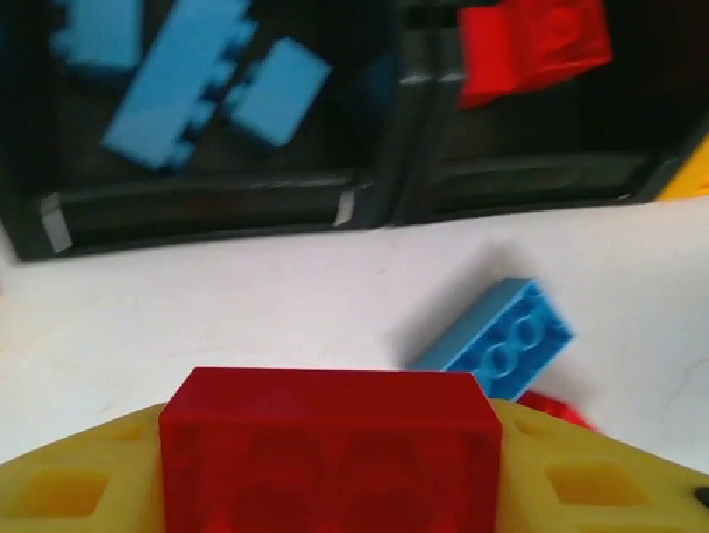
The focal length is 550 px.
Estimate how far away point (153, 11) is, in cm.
20.2
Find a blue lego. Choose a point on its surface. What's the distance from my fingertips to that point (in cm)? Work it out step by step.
Where the fingertips would meet: at (330, 434), depth ≈ 9.4 cm
Blue lego: at (512, 334), depth ≈ 21.6 cm
Ahead = object depth - fingertip depth = 21.6 - 9.4 = 12.2 cm
Right of the fingertips ≈ 7.3 cm
Down from the fingertips ≈ 0.7 cm
Total distance = sqrt(ahead^2 + right^2 + down^2) = sqrt(12.2^2 + 7.3^2 + 0.7^2) = 14.2 cm
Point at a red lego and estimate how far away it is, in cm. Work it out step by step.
Pixel: (294, 467)
Opposite edges: (164, 467), (499, 467)
Size in the image = 499 - 164 = 335 px
True size ≈ 4.3 cm
Depth = focal length * true size / size in the image = 550 * 4.3 / 335 = 7.1 cm
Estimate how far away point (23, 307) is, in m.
0.191
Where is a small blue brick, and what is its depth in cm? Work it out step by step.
Pixel: (279, 90)
Opposite edges: (249, 133), (304, 48)
Size in the image = sqrt((304 - 249)^2 + (133 - 48)^2) = 101 px
True size ≈ 3.4 cm
Depth = focal length * true size / size in the image = 550 * 3.4 / 101 = 18.5 cm
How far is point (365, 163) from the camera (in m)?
0.180
